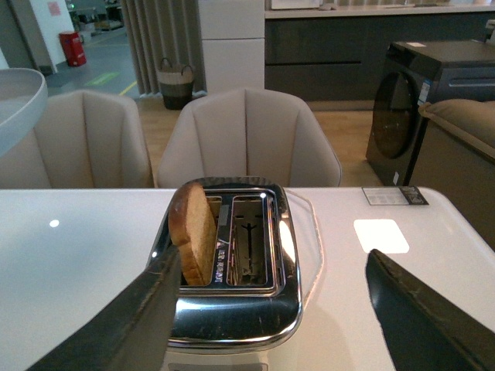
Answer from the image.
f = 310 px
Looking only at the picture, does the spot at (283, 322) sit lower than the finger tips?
Yes.
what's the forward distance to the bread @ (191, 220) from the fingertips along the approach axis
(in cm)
Close to 18.5 cm.
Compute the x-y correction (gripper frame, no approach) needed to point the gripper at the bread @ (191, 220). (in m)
Go 0.067 m left and 0.119 m down.
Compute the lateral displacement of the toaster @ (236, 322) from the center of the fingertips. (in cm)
About 1.8 cm left.
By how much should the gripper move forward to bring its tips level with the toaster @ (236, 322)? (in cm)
About 8.8 cm along the axis.
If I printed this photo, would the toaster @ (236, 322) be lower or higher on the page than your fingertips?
In the photo, the toaster @ (236, 322) appears lower than the fingertips.
